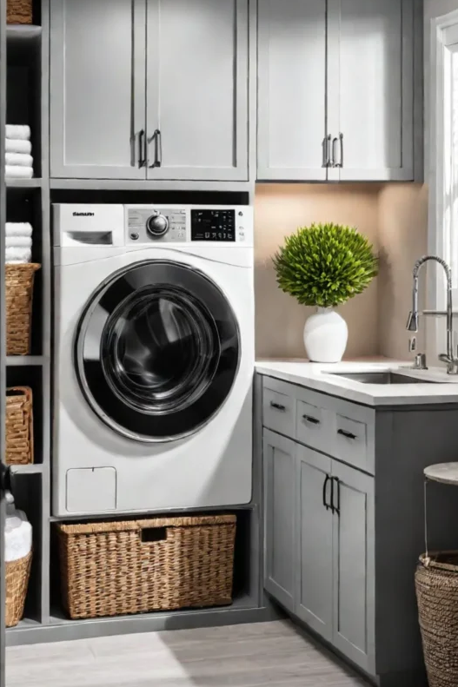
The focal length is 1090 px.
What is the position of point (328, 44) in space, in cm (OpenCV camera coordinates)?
(39, -116, 421)

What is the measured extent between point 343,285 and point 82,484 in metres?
1.26

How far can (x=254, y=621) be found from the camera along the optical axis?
165 inches

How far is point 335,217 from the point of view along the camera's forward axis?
471 centimetres

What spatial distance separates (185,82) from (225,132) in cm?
24

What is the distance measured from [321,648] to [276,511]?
53cm

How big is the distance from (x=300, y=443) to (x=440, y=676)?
0.94 meters

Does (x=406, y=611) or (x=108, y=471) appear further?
(x=108, y=471)

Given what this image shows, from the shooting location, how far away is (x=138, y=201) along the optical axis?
14.4 feet

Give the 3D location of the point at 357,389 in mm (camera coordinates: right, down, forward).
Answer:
(401, 143, 3407)

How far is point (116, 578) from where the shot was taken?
4057 millimetres

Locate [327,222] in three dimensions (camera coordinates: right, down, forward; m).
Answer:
(0.42, -0.52, 4.69)

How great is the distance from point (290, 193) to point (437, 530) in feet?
5.86

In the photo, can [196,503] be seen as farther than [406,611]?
Yes

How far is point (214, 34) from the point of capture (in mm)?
4097

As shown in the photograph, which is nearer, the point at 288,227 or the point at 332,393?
the point at 332,393

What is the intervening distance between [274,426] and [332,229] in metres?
0.82

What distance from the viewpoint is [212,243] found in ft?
13.4

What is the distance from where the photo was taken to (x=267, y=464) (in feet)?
13.7

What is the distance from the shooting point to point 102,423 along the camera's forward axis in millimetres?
3980

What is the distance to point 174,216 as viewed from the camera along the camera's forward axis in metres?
4.05
